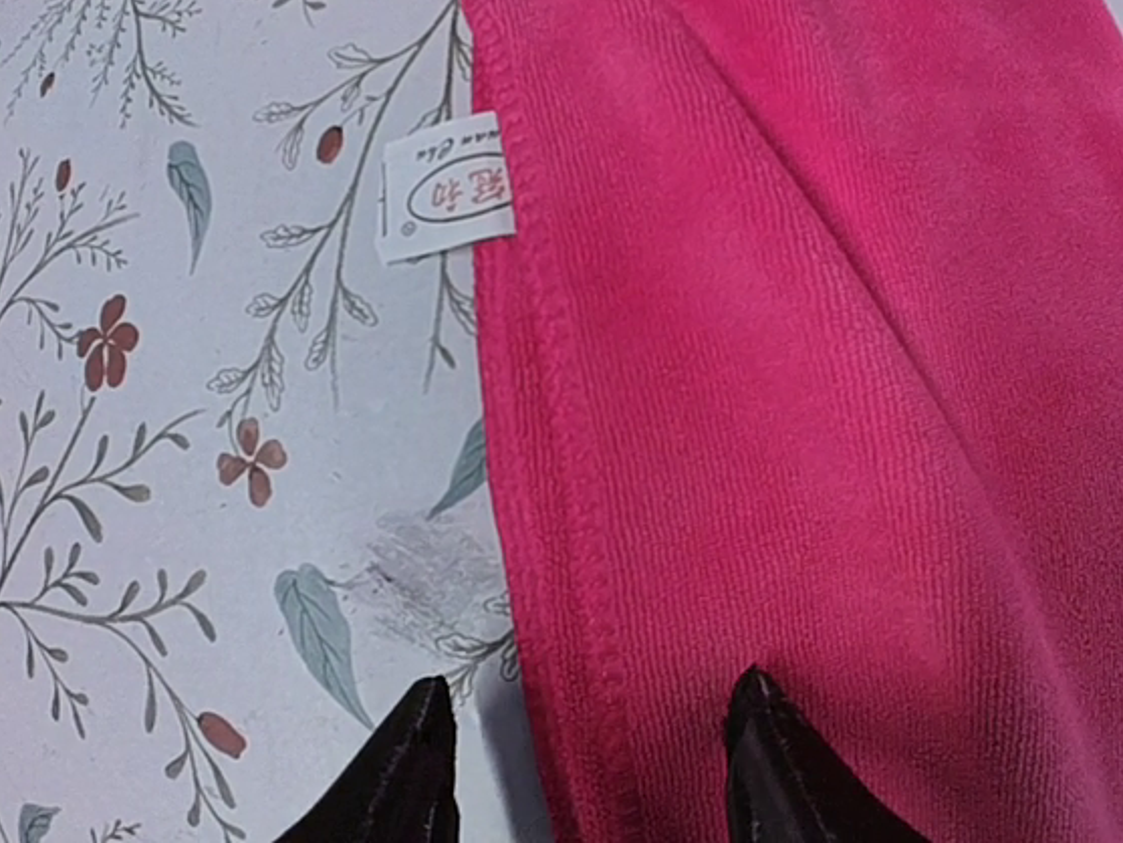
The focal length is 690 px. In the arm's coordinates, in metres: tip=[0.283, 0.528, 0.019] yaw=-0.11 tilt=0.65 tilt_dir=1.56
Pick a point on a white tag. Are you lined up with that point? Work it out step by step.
White tag: pixel (446, 192)
Spot straight below the gripper: (592, 701)
Gap right in the image ≈ -0.023 m
Gap up in the image ≈ 0.085 m
Image right, in the arm's axes = (cos(yaw), sin(yaw)) = (cos(-0.11), sin(-0.11)) = (0.994, -0.110)
Image up, in the arm's axes = (-sin(yaw), cos(yaw)) = (0.110, 0.994)
Move = gap right × image right + gap up × image up = -0.023 × (0.994, -0.110) + 0.085 × (0.110, 0.994) = (-0.014, 0.087) m
Target = tip + move = (0.283, 0.528) + (-0.014, 0.087) = (0.269, 0.615) m
Distance to move = √((-0.014)² + 0.087²) = 0.088 m
Lined up (within 0.02 m)? 0.088 ≥ 0.02, so no
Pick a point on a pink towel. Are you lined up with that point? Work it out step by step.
Pink towel: pixel (853, 303)
Spot straight below the gripper: (592, 701)
Gap right in the image ≈ 0.042 m
Gap up in the image ≈ 0.058 m
Image right, in the arm's axes = (cos(yaw), sin(yaw)) = (cos(-0.11), sin(-0.11)) = (0.994, -0.110)
Image up, in the arm's axes = (-sin(yaw), cos(yaw)) = (0.110, 0.994)
Move = gap right × image right + gap up × image up = 0.042 × (0.994, -0.110) + 0.058 × (0.110, 0.994) = (0.048, 0.053) m
Target = tip + move = (0.283, 0.528) + (0.048, 0.053) = (0.331, 0.581) m
Distance to move = √(0.048² + 0.053²) = 0.072 m
Lined up (within 0.02 m)? 0.072 ≥ 0.02, so no
